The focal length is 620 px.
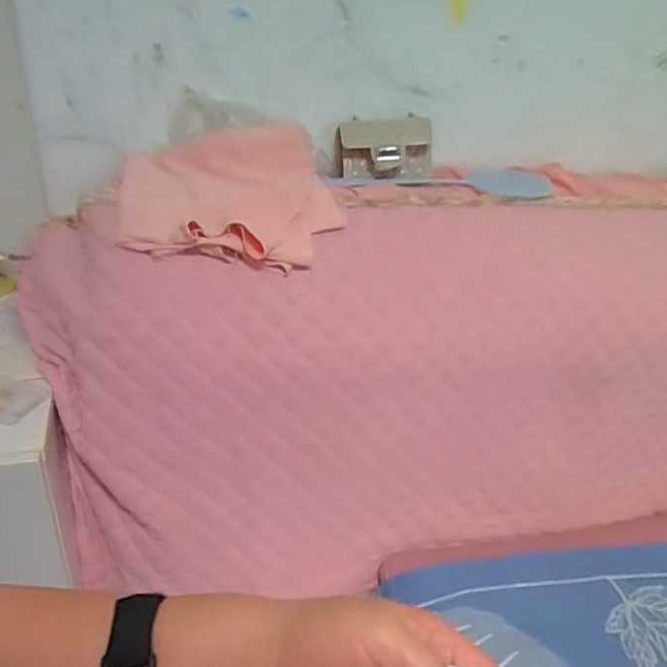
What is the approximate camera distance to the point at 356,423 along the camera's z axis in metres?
0.877

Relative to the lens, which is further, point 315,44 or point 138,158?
point 315,44

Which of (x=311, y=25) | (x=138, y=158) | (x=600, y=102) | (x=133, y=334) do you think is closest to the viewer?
(x=133, y=334)

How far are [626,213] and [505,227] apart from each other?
8.19 inches

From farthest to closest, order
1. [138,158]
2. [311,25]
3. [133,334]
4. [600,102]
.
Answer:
[600,102] > [311,25] > [138,158] > [133,334]

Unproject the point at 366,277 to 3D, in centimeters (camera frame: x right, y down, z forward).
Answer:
(4.2, -7.2, 81.4)

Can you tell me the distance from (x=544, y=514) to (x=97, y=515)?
0.715 m

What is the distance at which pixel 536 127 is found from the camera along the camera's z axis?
3.485ft

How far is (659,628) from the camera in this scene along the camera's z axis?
93.3 centimetres

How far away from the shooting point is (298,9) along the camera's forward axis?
906 millimetres

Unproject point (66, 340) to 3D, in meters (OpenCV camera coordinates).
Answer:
(-0.351, 0.009, 0.800)

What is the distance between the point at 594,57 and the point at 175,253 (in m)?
0.712

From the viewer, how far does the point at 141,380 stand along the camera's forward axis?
0.762m

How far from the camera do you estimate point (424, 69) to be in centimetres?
97.2

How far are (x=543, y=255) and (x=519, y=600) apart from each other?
0.513 m

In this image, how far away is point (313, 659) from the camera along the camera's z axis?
0.933 ft

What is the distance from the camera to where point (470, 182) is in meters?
0.955

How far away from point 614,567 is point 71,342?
0.884 m

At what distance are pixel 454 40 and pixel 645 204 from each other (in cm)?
37.6

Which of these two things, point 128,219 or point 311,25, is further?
point 311,25

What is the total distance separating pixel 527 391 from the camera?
36.65 inches

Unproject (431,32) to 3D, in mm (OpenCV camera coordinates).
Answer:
(139, -434, 935)
